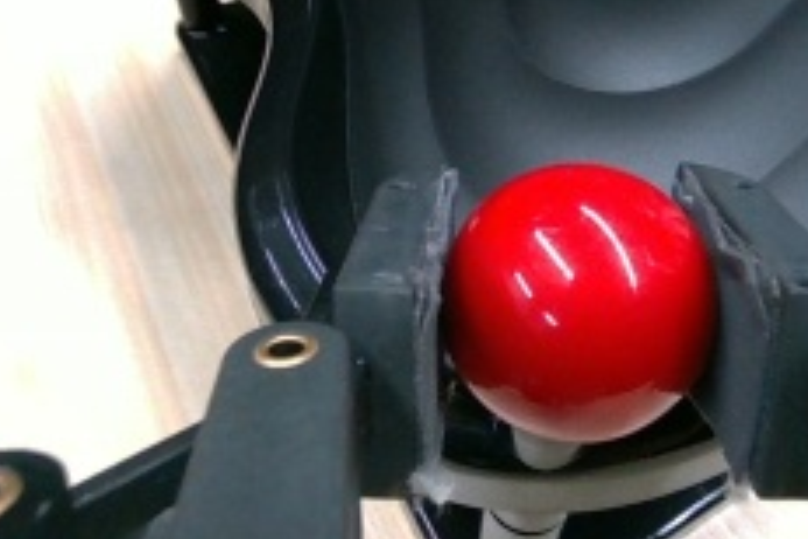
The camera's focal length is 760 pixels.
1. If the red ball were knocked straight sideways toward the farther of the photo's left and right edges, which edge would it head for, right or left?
left
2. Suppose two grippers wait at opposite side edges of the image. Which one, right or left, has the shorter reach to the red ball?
right
